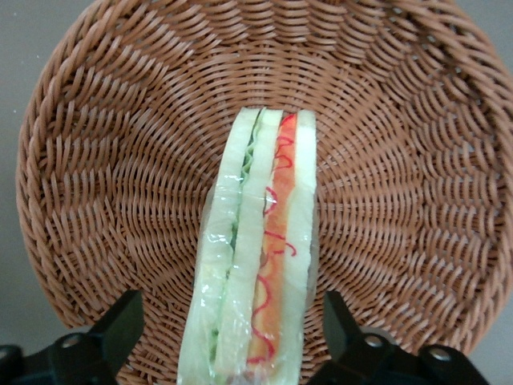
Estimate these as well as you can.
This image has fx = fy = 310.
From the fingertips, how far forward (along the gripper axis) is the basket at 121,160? 0.068 meters
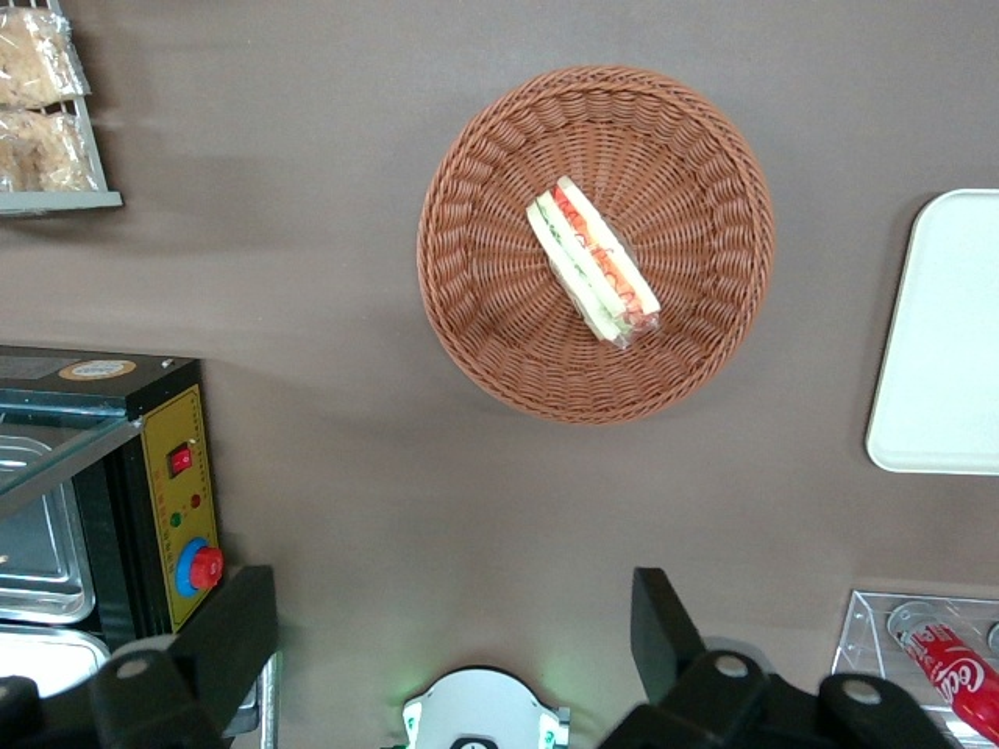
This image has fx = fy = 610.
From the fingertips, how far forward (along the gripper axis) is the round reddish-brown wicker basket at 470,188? 0.386 meters
